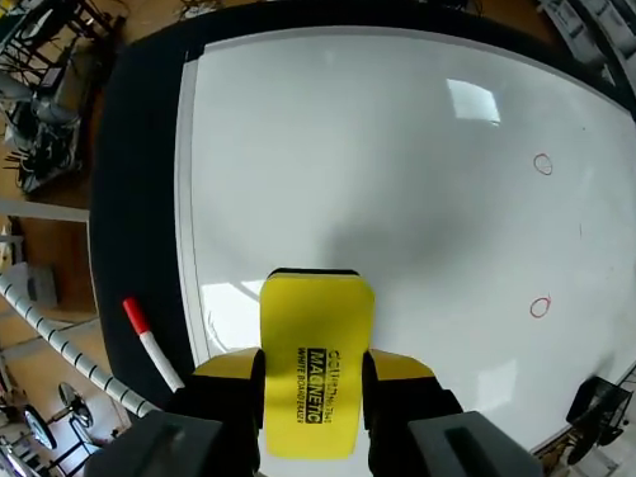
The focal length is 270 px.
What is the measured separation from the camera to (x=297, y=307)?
3.97 inches

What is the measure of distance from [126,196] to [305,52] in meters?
0.232

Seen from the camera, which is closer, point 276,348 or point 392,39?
point 276,348

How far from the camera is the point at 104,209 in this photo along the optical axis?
22.3 cm

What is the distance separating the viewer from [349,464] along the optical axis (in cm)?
20.9

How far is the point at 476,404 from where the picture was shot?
211 millimetres

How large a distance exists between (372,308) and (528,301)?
0.232 meters

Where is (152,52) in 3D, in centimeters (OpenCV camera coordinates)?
(-20.5, -23.2, 22.5)

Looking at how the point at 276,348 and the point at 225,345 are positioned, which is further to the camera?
the point at 225,345

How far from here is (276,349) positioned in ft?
0.330

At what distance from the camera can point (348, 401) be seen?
103 mm

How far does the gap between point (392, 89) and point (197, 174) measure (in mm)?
196

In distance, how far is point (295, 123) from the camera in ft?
0.709

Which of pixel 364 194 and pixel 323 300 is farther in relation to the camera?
pixel 364 194

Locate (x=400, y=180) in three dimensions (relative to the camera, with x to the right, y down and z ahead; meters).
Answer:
(0.070, -0.049, 0.215)

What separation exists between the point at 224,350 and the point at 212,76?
264mm

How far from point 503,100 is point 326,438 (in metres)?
0.340

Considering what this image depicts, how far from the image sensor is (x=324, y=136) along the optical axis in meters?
0.216

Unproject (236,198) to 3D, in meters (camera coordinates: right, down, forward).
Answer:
(-0.068, -0.034, 0.216)

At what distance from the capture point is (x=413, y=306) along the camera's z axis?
0.213 metres

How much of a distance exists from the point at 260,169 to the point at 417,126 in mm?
144
